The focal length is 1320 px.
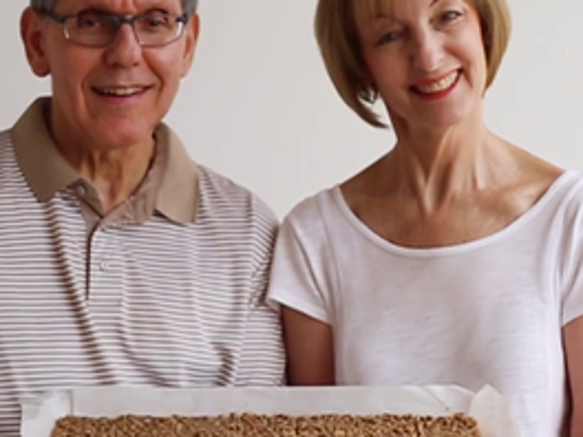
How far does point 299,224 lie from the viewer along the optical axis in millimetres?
2001

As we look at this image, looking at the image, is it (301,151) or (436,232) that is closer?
(436,232)

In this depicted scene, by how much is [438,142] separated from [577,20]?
129 centimetres

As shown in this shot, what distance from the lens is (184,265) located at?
1958 millimetres

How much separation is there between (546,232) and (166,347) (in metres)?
0.56

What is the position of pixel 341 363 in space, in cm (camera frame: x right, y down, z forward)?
(7, 21, 192)

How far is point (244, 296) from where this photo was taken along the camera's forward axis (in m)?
1.97

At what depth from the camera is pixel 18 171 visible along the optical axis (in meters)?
1.94

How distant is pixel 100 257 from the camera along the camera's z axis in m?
1.90

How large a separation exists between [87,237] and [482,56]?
0.63 meters

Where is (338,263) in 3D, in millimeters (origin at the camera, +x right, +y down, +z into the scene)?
(69, 66, 1936)

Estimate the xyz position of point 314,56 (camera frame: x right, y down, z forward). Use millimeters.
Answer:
(53, -371, 3020)

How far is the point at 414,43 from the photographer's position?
1850mm

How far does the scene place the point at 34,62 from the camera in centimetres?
197

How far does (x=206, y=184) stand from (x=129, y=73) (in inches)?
10.8

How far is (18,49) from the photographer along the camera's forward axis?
2.97m

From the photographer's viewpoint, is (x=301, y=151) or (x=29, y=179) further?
(x=301, y=151)

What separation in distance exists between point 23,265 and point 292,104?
49.3 inches

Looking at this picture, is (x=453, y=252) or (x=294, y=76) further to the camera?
(x=294, y=76)

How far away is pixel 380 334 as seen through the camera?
1873mm

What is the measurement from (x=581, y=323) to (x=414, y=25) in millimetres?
471
